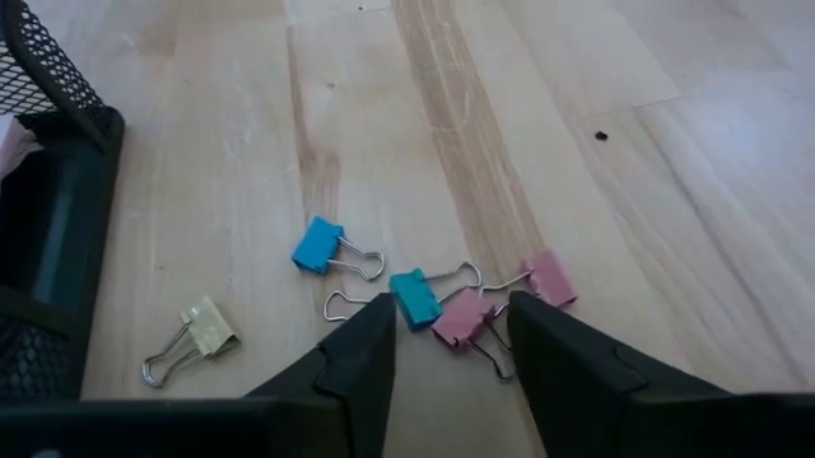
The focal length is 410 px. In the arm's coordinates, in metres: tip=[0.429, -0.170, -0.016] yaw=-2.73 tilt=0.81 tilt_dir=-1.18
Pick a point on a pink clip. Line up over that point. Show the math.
Pink clip: pixel (460, 317)
Spot straight below the gripper: (449, 305)
Offset right in the image ~ 0.001 m
Offset up in the image ~ -0.006 m
Image right, in the arm's axes = (cos(yaw), sin(yaw)) = (cos(-2.73), sin(-2.73)) = (-0.916, -0.400)
Image up, in the arm's axes = (-sin(yaw), cos(yaw)) = (0.400, -0.916)
Move = offset right * image right + offset up * image up = 0.001 * (-0.916, -0.400) + (-0.006) * (0.400, -0.916) = (-0.003, 0.005) m
Target = tip + move = (0.429, -0.170) + (-0.003, 0.005) = (0.426, -0.165) m
Distance to move = sqrt((-0.003)**2 + 0.005**2) = 0.006 m
Lined up before moving (within 0.02 m)? 0.006 < 0.02, so yes
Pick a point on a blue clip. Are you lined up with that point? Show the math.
Blue clip: pixel (318, 244)
Spot straight below the gripper: (449, 305)
Offset right in the image ~ -0.035 m
Offset up in the image ~ 0.013 m
Image right, in the arm's axes = (cos(yaw), sin(yaw)) = (cos(-2.73), sin(-2.73)) = (-0.916, -0.400)
Image up, in the arm's axes = (-sin(yaw), cos(yaw)) = (0.400, -0.916)
Move = offset right * image right + offset up * image up = -0.035 * (-0.916, -0.400) + 0.013 * (0.400, -0.916) = (0.037, 0.002) m
Target = tip + move = (0.429, -0.170) + (0.037, 0.002) = (0.466, -0.168) m
Distance to move = sqrt(0.037**2 + 0.002**2) = 0.037 m
Lined up (within 0.02 m)? 0.037 >= 0.02, so no
